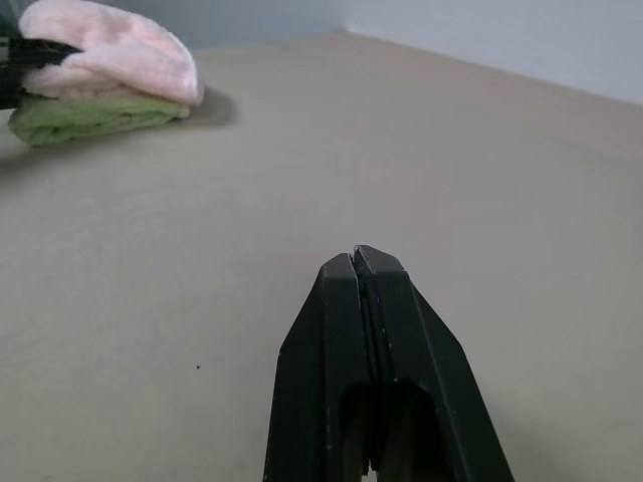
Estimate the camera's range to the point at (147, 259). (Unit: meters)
It's roughly 0.245 m from the lens.
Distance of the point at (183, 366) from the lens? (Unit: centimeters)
I'd estimate 18.5 cm.
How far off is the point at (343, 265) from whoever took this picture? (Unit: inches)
Approximately 3.3 in.
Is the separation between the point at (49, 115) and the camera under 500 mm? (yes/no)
yes
